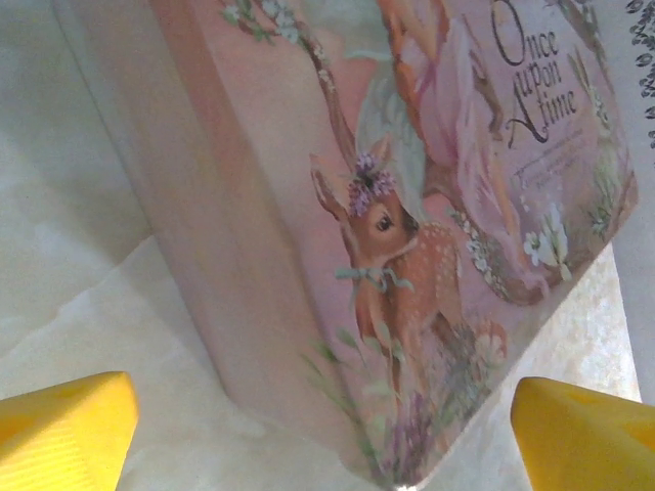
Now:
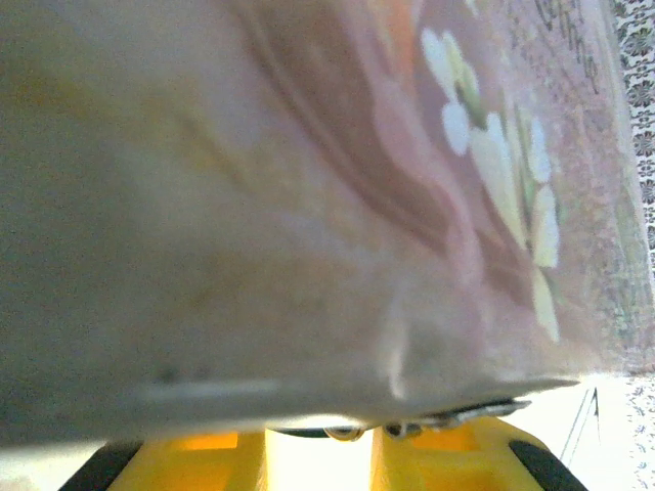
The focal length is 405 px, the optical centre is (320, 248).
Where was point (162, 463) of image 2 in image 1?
on the gripper
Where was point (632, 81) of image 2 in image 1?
out of view
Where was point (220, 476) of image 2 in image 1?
on the gripper
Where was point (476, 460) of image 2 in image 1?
on the gripper
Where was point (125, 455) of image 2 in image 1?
on the gripper
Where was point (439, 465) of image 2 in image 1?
on the gripper
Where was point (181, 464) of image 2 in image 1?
on the gripper
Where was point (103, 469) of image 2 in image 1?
on the gripper
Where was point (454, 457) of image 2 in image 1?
on the gripper
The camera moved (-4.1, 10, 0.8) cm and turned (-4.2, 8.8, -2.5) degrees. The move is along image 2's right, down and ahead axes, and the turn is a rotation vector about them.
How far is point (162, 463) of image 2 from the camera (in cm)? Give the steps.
Same point in image 1: it moves with the camera, so can't triangulate
Depth by eye ≈ 5.8 cm
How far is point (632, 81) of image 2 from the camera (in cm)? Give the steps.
Same point in image 1: out of view, so can't triangulate
Depth by eye ≈ 48.8 cm
